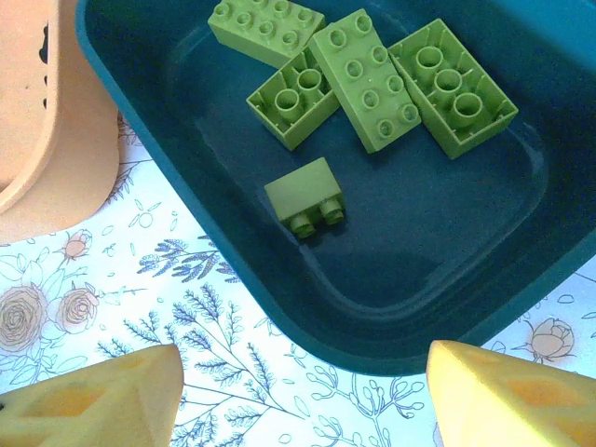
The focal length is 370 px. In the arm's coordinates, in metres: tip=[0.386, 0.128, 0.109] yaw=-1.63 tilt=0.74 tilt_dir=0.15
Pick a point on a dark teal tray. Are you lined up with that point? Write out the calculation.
Dark teal tray: pixel (448, 247)
Spot straight below the gripper: (320, 354)
Offset right in the image: about 0.056 m
Offset up in the image: about 0.045 m
Image right, in the arm's axes = (cos(yaw), sin(yaw)) = (cos(-1.63), sin(-1.63)) = (-0.059, -0.998)
Image up, in the arm's axes = (-sin(yaw), cos(yaw)) = (0.998, -0.059)
Move = offset right * image right + offset up * image up = 0.056 * (-0.059, -0.998) + 0.045 * (0.998, -0.059) = (0.042, -0.059) m
New position = tip + move = (0.386, 0.128) + (0.042, -0.059) = (0.428, 0.069) m
Distance to move = sqrt(0.042^2 + (-0.059)^2) = 0.072 m
Lined up (within 0.02 m)? 0.072 >= 0.02, so no
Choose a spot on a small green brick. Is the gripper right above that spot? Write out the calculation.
Small green brick: pixel (348, 50)
Spot straight below the gripper: (320, 354)
Offset right in the image: about 0.015 m
Offset up in the image: about 0.137 m
Image right, in the arm's axes = (cos(yaw), sin(yaw)) = (cos(-1.63), sin(-1.63)) = (-0.059, -0.998)
Image up, in the arm's axes = (-sin(yaw), cos(yaw)) = (0.998, -0.059)
Move = offset right * image right + offset up * image up = 0.015 * (-0.059, -0.998) + 0.137 * (0.998, -0.059) = (0.136, -0.023) m
New position = tip + move = (0.386, 0.128) + (0.136, -0.023) = (0.522, 0.105) m
Distance to move = sqrt(0.136^2 + (-0.023)^2) = 0.138 m
Lined up (within 0.02 m)? 0.138 >= 0.02, so no
